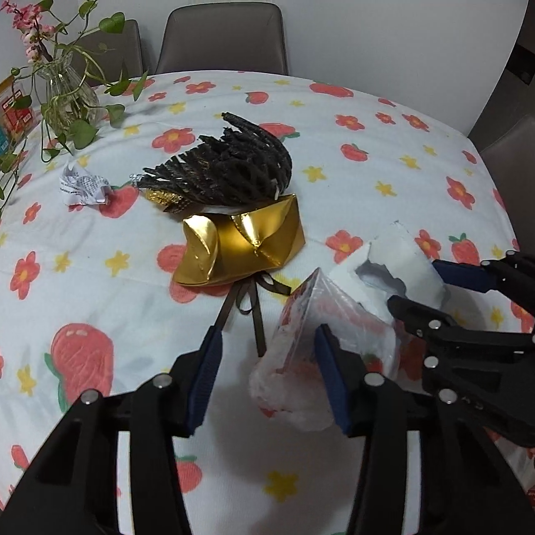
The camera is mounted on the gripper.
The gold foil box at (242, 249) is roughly 44 millimeters across.
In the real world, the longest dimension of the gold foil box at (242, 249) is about 89 millimeters.
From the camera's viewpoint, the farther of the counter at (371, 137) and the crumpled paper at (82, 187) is the counter.
